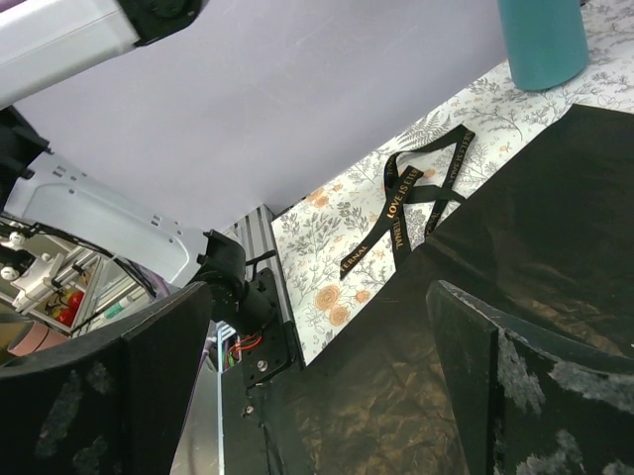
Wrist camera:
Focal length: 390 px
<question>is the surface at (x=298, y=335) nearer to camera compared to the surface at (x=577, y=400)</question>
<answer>Nope</answer>
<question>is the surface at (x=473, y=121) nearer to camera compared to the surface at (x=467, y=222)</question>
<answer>Nope</answer>
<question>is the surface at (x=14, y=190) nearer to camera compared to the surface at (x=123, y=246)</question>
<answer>Yep</answer>
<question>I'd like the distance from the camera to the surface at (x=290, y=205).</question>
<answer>Approx. 82.6 cm</answer>
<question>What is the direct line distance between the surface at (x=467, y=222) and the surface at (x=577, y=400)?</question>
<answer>Approx. 41.7 cm</answer>
